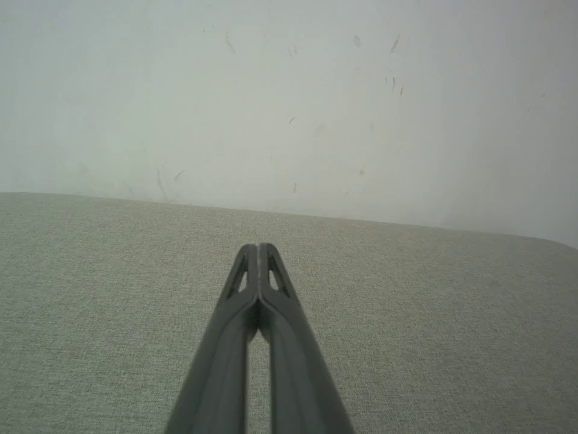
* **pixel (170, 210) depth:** 416mm
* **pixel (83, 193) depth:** 552mm
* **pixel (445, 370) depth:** 245mm
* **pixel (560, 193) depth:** 670mm
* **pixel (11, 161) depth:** 500mm
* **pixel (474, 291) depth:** 343mm
